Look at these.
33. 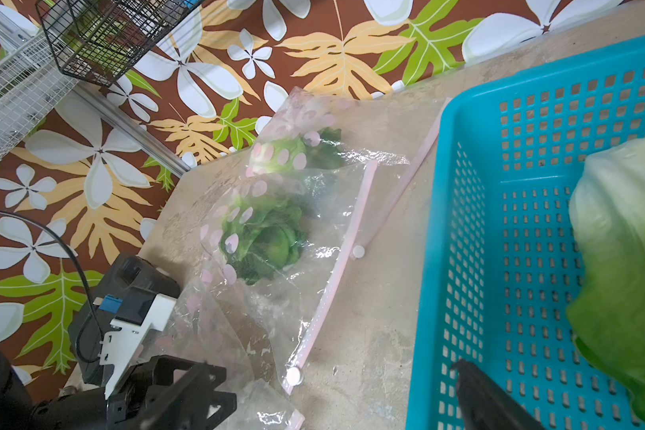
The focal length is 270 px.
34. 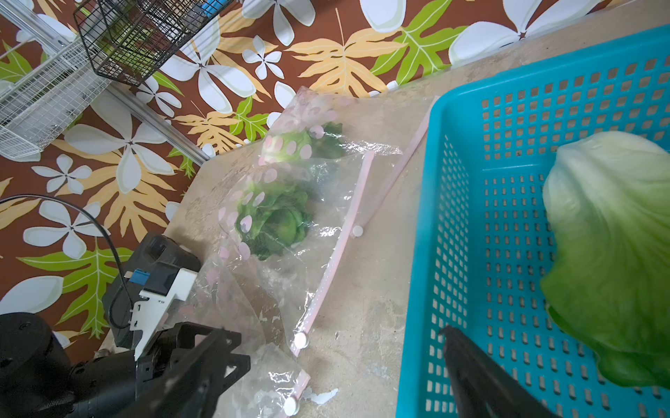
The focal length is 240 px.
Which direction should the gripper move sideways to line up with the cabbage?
right

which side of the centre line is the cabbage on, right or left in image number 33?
right

